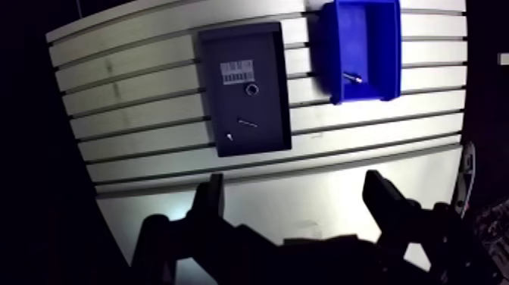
### If a banner gradually covered the image from the top down, which of the tiny screw located at (x=229, y=138) or the bolt located at (x=350, y=76) would be hidden first?
the bolt

### The bolt located at (x=350, y=76) sits toward which compass direction, east or west, if this photo was taken with the camera level and looking north?
east

### If you numbered the thin screw located at (x=246, y=122) and the bolt located at (x=350, y=76) from right to left, which would get number 1: the bolt located at (x=350, y=76) or the thin screw located at (x=246, y=122)?
the bolt

### Should the operator aim the camera further left or right to push the blue bin located at (x=382, y=46) out of the frame sooner?
left

### Placing a thin print of this photo face down on a lightbox and looking down through the paper, which side would the blue bin located at (x=382, y=46) appear on: left or right?
left

